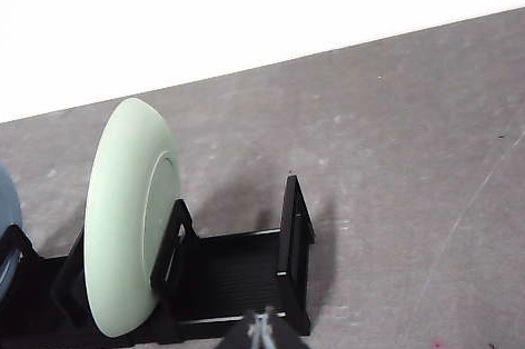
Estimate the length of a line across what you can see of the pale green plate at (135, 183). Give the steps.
Physical span ≈ 17.8 cm
Edge pixels: (102, 332), (152, 108)
Span in the image = √((152 − 102)² + (332 − 108)²) = 230 px
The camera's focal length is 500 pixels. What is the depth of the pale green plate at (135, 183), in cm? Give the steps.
Depth = focal length × physical span ÷ span in the image = 500 × 17.8 ÷ 230 = 38.7 cm
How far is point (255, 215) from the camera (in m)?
0.55
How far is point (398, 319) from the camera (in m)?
0.40
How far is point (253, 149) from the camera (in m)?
0.64
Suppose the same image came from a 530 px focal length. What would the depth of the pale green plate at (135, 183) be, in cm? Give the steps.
Depth = focal length × physical span ÷ span in the image = 530 × 17.8 ÷ 230 = 41.0 cm
